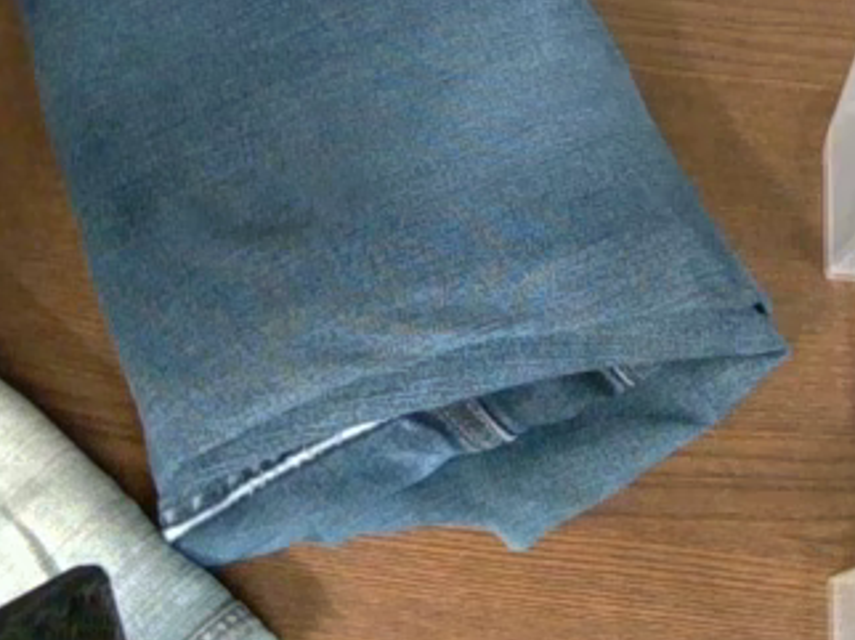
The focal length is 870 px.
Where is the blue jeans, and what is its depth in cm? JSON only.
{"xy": [434, 306], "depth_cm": 25.2}
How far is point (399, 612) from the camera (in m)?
0.29
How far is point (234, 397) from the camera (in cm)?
24.5
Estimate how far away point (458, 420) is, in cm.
26.7
